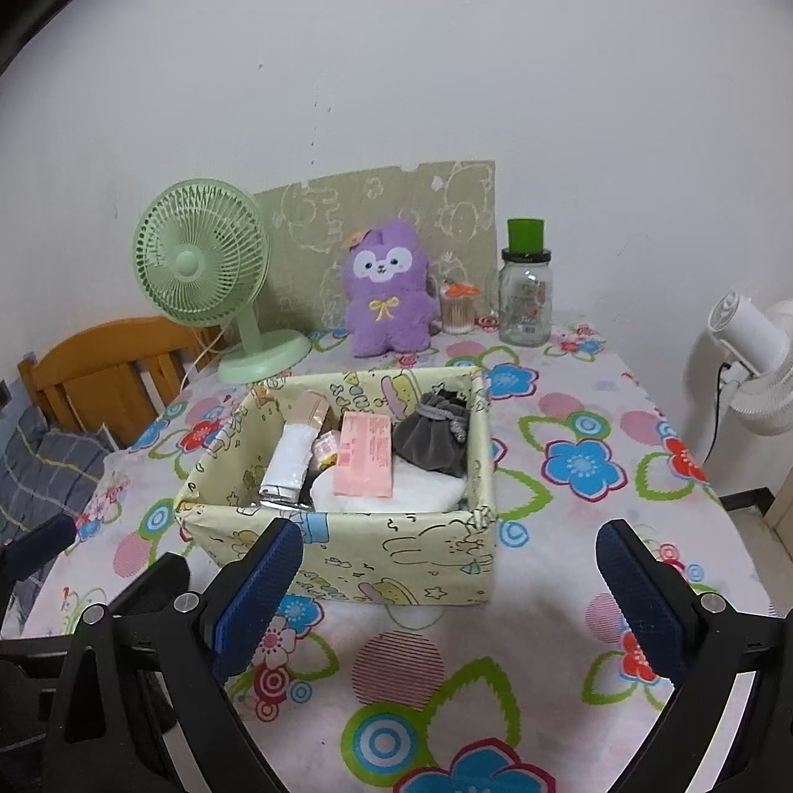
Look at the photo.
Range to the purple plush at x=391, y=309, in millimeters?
Around 519 millimeters
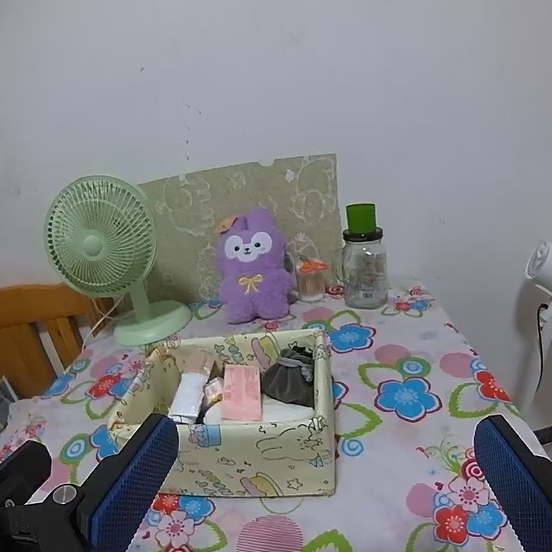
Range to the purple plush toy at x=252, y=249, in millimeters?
Around 646 millimeters
